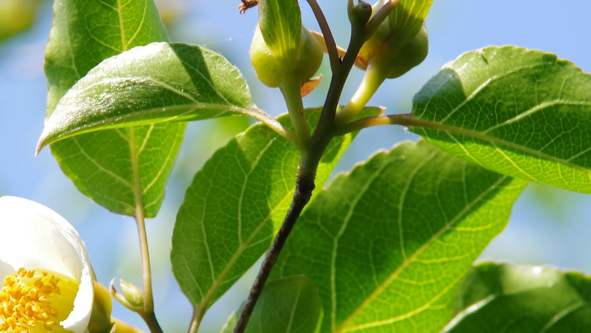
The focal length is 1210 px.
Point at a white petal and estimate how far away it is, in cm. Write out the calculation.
Pixel: (46, 249)
Opposite edges: (1, 198), (92, 310)
Span in pixels = sqrt((92 - 1)^2 + (310 - 198)^2) = 144 px
Real span ≈ 2.1 cm
Depth = focal length * real span / span in pixels = 1210 * 2.1 / 144 = 17.6 cm
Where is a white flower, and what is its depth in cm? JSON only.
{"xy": [24, 313], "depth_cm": 17.5}
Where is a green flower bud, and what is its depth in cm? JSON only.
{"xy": [281, 34], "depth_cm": 16.3}
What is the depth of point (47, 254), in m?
0.179
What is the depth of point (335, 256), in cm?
18.6
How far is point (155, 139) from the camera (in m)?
0.185
